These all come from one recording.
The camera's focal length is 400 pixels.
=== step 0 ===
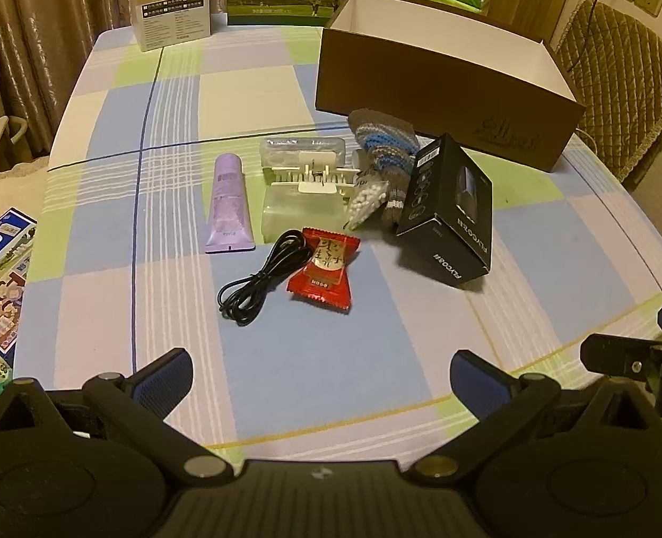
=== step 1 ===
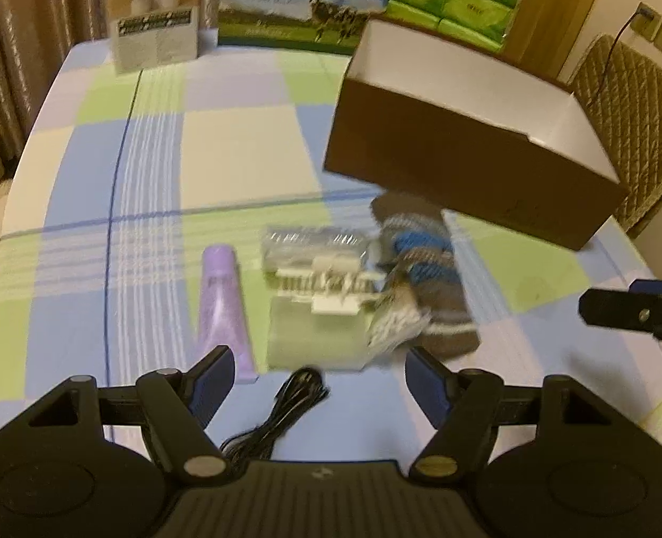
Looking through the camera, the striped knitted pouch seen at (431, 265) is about 12 inches away.
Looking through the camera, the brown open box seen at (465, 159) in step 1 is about 14 inches away.
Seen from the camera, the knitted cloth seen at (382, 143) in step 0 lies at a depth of 14 inches.
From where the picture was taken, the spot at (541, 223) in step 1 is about 16 inches away.
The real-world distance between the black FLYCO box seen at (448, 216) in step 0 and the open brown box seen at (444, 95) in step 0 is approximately 9 inches.
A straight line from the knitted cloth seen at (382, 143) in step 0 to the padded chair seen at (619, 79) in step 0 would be 34 inches long.
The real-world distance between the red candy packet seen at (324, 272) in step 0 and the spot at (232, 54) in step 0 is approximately 18 inches.
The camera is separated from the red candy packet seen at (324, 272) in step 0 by 12 inches.
